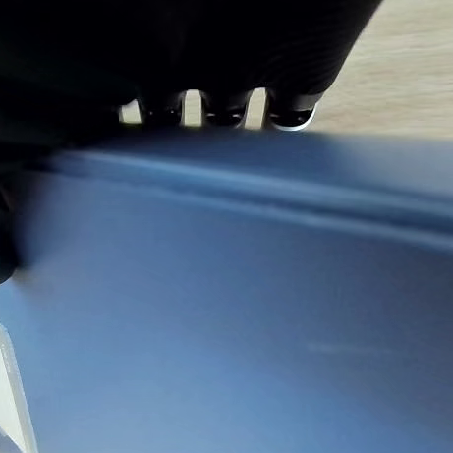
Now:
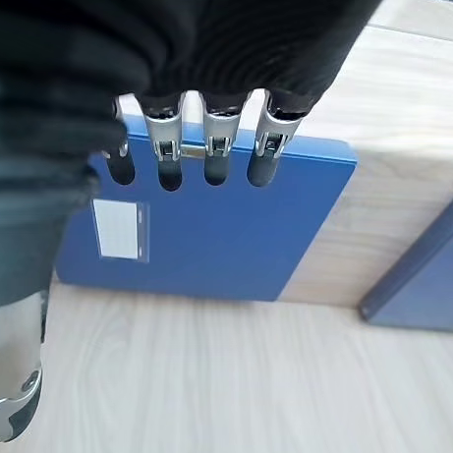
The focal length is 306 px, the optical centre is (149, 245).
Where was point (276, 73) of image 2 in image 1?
on the gripper
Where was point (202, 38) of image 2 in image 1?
on the gripper
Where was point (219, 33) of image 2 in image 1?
on the gripper
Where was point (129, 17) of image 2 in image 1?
on the gripper
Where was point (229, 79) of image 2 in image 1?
on the gripper
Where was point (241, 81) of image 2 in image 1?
on the gripper
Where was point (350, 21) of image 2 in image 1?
on the gripper
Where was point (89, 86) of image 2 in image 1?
on the gripper
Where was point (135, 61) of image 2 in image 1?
on the gripper
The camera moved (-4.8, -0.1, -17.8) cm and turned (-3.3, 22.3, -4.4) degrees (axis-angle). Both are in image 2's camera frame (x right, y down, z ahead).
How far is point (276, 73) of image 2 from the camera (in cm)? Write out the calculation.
In image 1: it moves with the camera, so can't triangulate
Estimated depth ≈ 7.3 cm
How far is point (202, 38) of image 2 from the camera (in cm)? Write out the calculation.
In image 1: it moves with the camera, so can't triangulate
Estimated depth ≈ 6.2 cm
